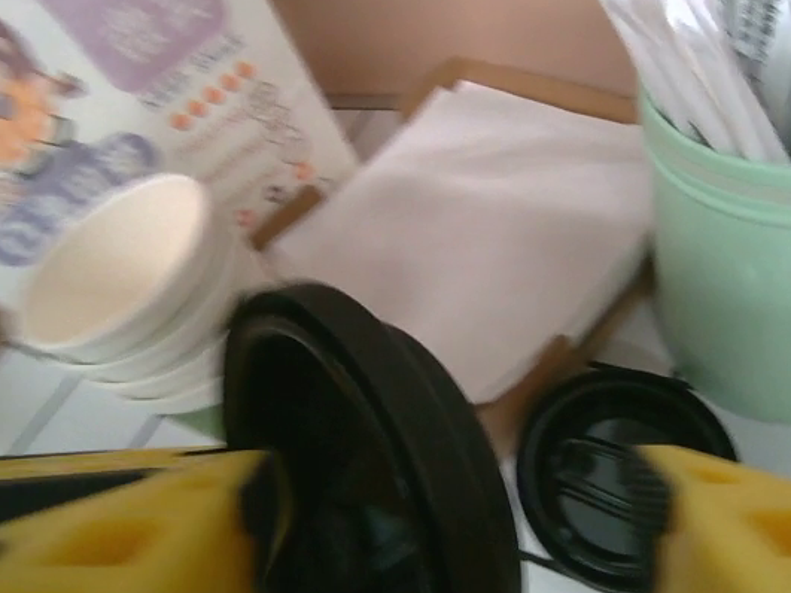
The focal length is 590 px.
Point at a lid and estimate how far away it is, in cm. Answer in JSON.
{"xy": [581, 432], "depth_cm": 26.1}
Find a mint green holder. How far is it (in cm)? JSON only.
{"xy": [787, 264], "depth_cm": 19.1}
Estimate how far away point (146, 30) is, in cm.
28.4
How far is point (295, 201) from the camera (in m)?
0.387
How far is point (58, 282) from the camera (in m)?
0.241
